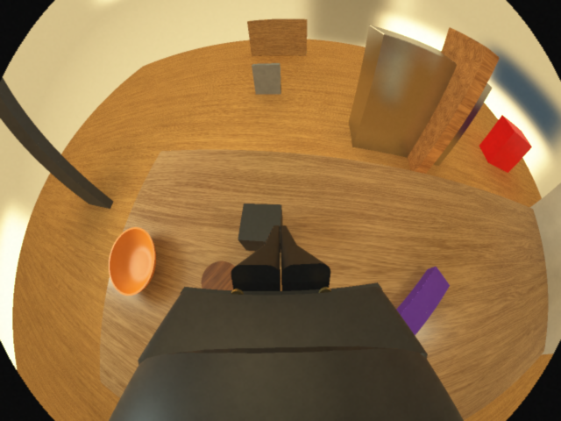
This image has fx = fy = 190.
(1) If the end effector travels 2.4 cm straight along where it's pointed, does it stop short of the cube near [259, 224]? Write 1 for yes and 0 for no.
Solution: 1
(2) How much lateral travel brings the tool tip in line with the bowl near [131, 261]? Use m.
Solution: Close to 0.245 m left.
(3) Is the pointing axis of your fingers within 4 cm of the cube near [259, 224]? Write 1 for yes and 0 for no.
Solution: 1
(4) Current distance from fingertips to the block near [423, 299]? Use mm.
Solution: It's 216 mm.
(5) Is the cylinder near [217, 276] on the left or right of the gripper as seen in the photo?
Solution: It's left for the cylinder near [217, 276].
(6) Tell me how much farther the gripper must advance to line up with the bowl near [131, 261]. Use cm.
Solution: The bowl near [131, 261] is 6.5 cm ahead.
